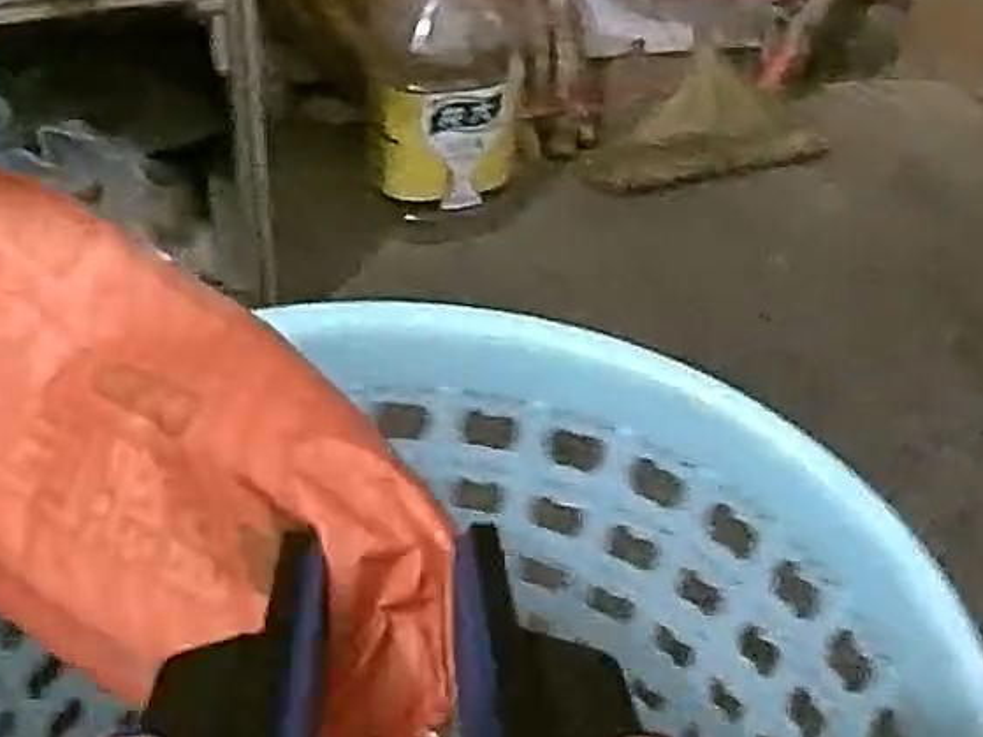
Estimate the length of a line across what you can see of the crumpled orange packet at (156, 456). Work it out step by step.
Physical size ~ 5.8 cm
Endpoints: (19, 629), (261, 324)
Size in the image = sqrt((261 - 19)**2 + (629 - 324)**2) = 389 px
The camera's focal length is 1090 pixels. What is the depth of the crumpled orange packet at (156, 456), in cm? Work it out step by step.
Depth = focal length * physical size / size in the image = 1090 * 5.8 / 389 = 16.3 cm
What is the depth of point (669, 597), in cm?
27.6
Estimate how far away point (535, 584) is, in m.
0.303
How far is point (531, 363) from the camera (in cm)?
27.0
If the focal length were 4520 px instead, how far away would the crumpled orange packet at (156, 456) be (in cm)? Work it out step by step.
Depth = focal length * physical size / size in the image = 4520 * 5.8 / 389 = 67.4 cm
